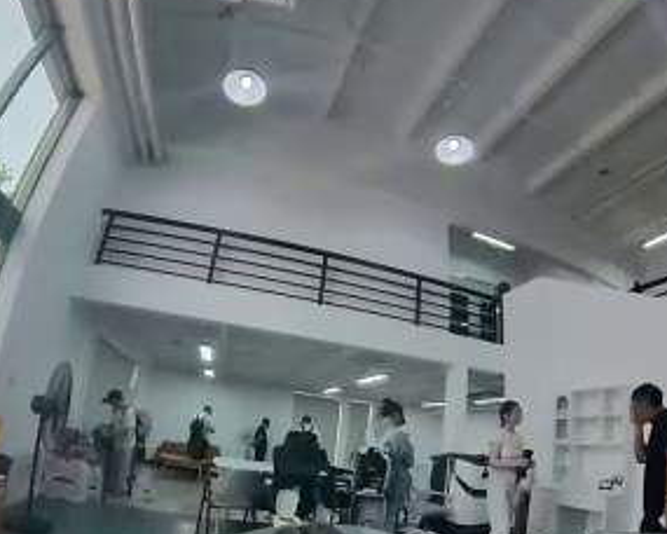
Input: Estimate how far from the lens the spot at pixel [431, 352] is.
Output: 464.9 centimeters.
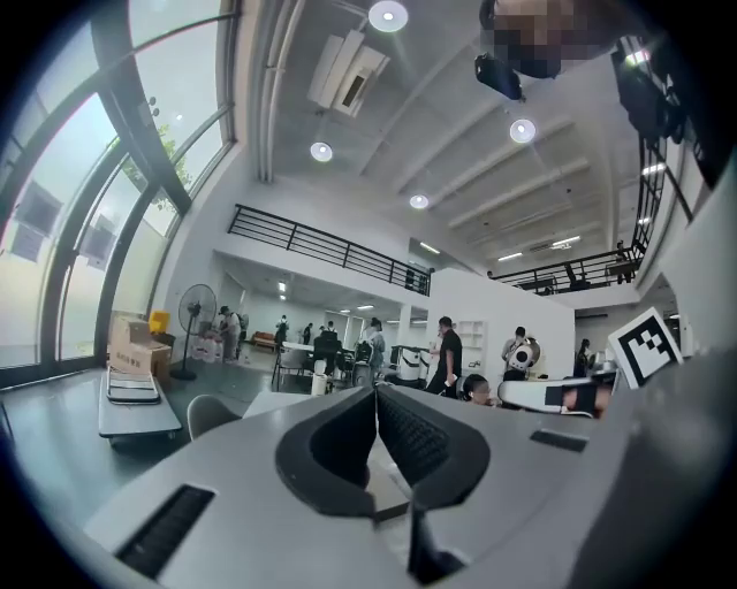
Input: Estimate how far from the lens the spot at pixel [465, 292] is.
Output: 412.7 centimeters.
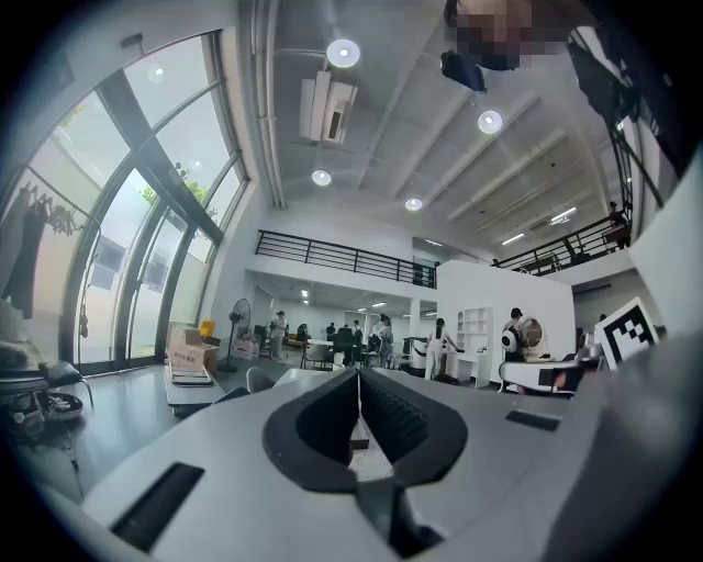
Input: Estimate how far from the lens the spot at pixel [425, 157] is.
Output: 395.2 centimeters.
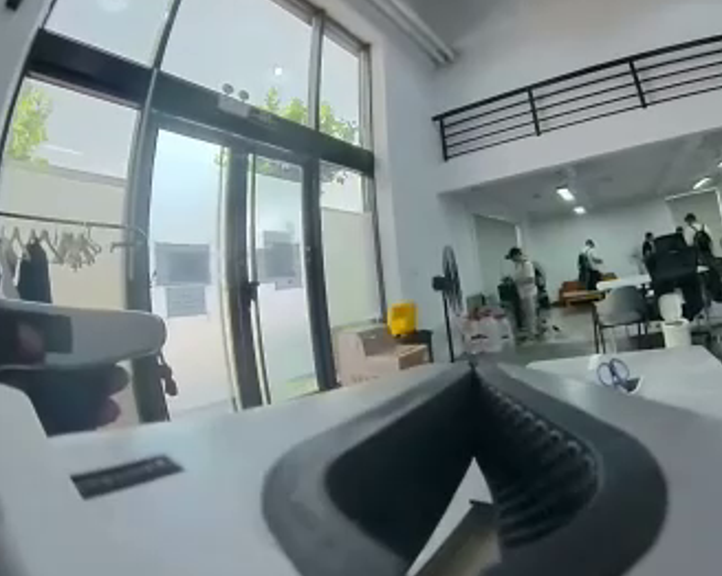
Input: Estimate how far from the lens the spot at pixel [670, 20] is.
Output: 200.1 centimeters.
